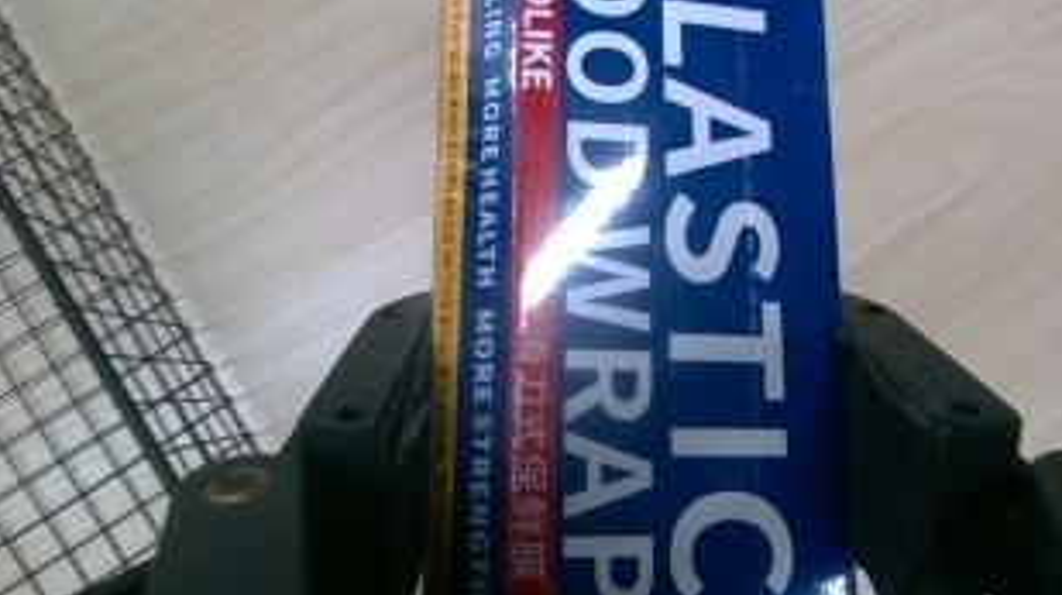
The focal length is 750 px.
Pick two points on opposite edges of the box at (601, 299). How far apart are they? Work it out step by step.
Physical span ≈ 4.2 cm
Endpoints: (434, 299), (836, 299)
Span in the image = 836 − 434 = 402 px
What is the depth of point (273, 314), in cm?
24.0
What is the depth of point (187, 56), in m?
0.245
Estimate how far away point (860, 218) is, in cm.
26.3
